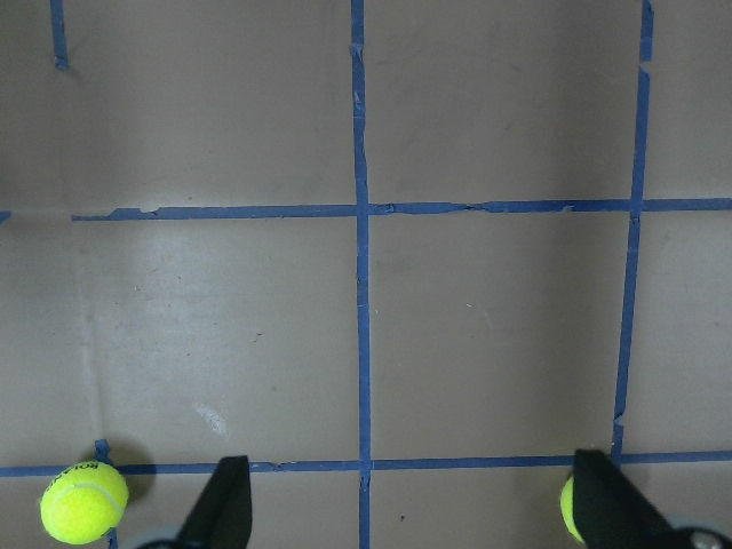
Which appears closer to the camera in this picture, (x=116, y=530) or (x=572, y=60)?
(x=572, y=60)

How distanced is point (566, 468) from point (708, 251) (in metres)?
0.236

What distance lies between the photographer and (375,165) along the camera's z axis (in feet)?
1.467

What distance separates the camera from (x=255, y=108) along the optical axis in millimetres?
437

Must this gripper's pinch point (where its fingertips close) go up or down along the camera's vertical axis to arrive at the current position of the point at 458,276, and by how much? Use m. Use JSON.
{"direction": "up", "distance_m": 0.055}

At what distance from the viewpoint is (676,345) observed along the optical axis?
480 mm

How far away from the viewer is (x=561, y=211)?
456 mm

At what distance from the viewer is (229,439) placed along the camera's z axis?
0.489 meters

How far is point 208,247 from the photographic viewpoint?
457 millimetres

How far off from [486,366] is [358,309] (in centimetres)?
12.8

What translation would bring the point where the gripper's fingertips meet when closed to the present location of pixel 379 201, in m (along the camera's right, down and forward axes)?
(-0.005, -0.119, 0.293)

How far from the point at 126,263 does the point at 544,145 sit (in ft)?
1.223

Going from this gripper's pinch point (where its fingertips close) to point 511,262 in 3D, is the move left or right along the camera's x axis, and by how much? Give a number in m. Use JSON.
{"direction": "right", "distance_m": 0.111}

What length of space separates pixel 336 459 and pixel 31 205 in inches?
13.75

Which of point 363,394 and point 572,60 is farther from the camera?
point 363,394

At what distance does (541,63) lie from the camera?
43.4 cm

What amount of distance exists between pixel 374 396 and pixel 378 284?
0.105 metres

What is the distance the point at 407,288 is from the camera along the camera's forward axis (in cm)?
46.6

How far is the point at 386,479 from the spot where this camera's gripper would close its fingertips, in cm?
36.5

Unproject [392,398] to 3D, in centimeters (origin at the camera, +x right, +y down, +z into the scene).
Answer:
(1.8, 11.7, 48.4)

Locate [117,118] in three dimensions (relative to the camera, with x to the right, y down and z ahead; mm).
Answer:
(-212, -126, 437)

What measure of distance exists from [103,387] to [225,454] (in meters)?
0.127

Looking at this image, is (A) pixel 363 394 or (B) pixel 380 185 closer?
(B) pixel 380 185

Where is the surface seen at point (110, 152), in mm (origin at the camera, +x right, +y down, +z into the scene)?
(-220, -99, 442)

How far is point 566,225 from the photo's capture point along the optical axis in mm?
459
